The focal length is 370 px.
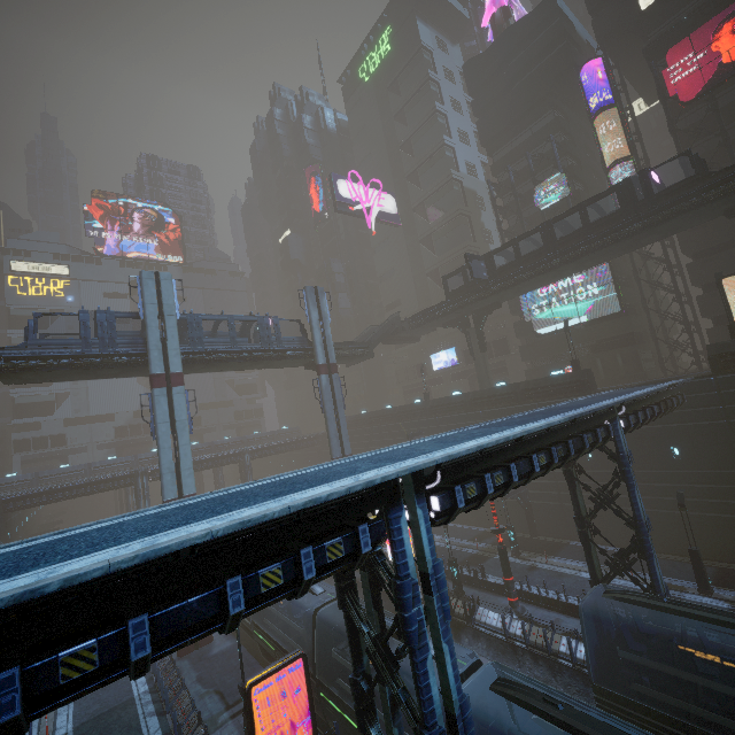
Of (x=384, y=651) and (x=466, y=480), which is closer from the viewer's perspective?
(x=384, y=651)

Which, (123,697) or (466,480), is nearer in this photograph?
(466,480)

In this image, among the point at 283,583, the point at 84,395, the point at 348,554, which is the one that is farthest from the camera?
the point at 84,395

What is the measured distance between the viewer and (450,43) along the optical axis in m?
66.6

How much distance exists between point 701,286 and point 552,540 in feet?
88.0

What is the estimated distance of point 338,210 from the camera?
58594 millimetres

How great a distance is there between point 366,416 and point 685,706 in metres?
43.5

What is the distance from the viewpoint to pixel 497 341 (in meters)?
52.8

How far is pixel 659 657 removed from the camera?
12.6 metres

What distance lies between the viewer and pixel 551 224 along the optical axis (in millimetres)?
31750

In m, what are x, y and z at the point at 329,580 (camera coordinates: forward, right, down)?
(33.91, -3.55, 19.66)

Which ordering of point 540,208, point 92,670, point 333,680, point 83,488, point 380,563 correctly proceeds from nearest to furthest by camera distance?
point 92,670, point 380,563, point 333,680, point 540,208, point 83,488

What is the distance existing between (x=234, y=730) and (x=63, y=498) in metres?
38.3

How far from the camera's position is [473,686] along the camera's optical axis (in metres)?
11.4

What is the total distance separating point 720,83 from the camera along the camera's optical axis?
29.1m

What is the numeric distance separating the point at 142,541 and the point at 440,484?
21.1ft

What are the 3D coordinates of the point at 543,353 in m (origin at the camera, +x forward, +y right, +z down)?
(43.06, 20.66, -1.68)

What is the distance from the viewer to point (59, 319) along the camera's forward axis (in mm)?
77812

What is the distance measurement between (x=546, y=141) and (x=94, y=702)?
59.6 meters

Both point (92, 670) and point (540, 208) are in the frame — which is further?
point (540, 208)

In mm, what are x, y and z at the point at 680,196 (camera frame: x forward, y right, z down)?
(25094, 21369, -11645)

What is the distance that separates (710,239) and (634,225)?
408 inches

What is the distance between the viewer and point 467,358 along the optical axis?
56.9 meters
